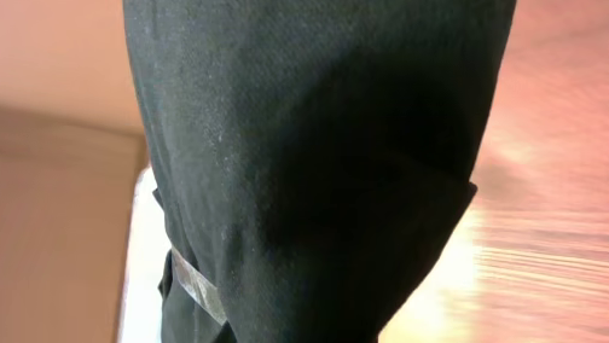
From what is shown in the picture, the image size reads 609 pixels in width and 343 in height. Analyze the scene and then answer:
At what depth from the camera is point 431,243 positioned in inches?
3.10

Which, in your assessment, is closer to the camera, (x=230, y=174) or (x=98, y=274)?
(x=230, y=174)

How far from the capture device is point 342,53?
6.5 cm

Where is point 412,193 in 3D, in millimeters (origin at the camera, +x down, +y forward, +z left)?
(4, 74, -20)

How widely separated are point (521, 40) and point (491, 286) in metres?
0.176

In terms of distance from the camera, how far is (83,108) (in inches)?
32.56

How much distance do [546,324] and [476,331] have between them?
4.6cm

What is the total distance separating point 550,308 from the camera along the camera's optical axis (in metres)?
0.237

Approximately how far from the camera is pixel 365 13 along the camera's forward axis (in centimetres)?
6.4

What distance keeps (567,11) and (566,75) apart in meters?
0.044

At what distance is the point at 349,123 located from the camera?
6.7 cm

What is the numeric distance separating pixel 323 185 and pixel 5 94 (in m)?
0.888

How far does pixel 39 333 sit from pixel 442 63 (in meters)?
1.094

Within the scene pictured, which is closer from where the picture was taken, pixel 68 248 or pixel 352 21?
pixel 352 21

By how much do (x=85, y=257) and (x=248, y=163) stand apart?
1.036 metres

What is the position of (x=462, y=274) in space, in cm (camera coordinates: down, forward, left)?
(7.6, 28.5, -11.5)

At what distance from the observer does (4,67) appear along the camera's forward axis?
2.009 feet

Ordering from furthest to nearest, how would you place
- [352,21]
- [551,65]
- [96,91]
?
[96,91] → [551,65] → [352,21]

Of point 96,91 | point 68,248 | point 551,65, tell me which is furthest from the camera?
point 68,248

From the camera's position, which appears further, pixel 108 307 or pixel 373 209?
pixel 108 307

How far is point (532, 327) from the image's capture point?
9.54 inches

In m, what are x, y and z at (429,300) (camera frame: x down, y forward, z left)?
(0.100, 0.301, -0.097)

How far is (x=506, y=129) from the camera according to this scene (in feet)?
0.923
